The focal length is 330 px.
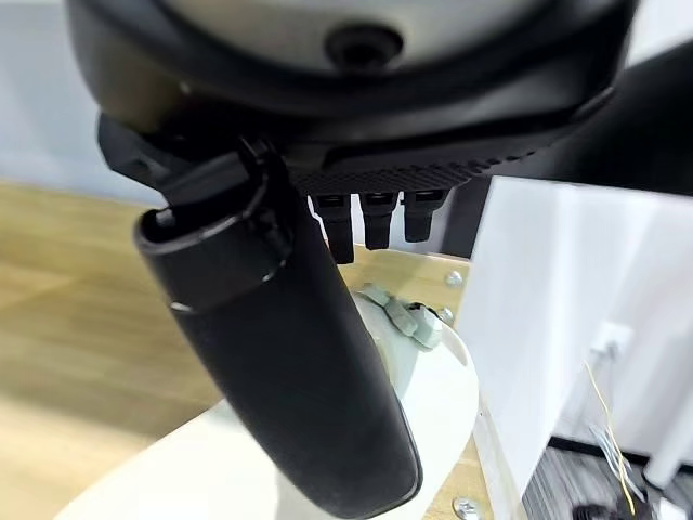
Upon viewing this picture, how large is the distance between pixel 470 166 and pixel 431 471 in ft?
0.434

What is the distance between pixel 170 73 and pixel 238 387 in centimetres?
5.5

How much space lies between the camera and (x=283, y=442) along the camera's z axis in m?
0.075

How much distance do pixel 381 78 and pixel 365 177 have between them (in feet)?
0.095

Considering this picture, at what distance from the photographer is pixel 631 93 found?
0.139 m

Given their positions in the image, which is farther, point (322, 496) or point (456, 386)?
point (456, 386)

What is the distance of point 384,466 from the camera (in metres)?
0.088

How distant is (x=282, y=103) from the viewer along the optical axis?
4.7 cm

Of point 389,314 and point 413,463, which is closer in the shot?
point 413,463

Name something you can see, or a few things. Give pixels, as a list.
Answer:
- slipper (440, 380)

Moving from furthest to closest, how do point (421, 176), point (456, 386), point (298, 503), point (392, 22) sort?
point (456, 386) > point (298, 503) > point (421, 176) > point (392, 22)

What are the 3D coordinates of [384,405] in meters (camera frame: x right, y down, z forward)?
(0.011, 0.035, 0.084)

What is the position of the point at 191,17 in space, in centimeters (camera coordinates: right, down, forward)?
(-1.8, -3.1, 4.0)

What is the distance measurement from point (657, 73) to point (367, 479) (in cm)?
19.3

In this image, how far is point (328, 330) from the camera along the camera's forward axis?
69 millimetres

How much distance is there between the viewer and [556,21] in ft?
0.132

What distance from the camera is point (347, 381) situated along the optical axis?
0.243ft

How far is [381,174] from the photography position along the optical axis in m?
0.073
